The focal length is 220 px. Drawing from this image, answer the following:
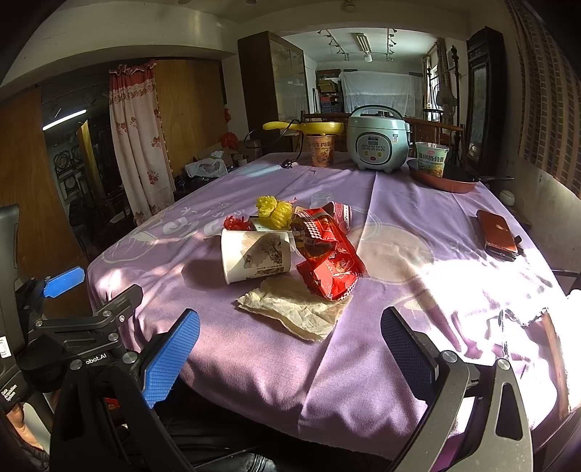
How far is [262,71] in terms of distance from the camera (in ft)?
6.384

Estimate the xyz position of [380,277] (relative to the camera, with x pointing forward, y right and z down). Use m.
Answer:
(0.274, 0.115, 0.040)

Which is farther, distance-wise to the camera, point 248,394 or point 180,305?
point 180,305

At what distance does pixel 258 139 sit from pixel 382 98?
3362 mm

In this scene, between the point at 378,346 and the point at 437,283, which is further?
the point at 437,283

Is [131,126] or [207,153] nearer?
[131,126]

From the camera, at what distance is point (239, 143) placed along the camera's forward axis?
229.9 cm

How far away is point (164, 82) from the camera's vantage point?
1.421m

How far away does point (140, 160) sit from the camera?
1476 mm

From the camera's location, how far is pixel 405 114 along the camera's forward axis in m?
3.781

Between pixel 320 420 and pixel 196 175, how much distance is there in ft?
7.157

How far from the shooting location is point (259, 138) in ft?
7.969

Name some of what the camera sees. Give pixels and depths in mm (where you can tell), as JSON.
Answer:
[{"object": "yellow foam net", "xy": [274, 212]}, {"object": "purple cloth", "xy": [357, 351], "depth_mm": 182}, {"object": "brown wallet", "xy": [497, 234]}, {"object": "red frying pan", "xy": [446, 179], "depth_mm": 481}, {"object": "rice cooker", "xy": [377, 139], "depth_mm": 576}, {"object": "white paper cup", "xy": [254, 256], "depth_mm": 262}]

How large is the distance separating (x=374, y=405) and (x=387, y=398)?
1.2 centimetres

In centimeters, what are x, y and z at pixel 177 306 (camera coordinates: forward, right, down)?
(24.6, -14.3, 7.4)

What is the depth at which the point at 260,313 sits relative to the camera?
9.11 inches

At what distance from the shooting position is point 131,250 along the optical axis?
0.386 m

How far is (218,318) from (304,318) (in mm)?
95
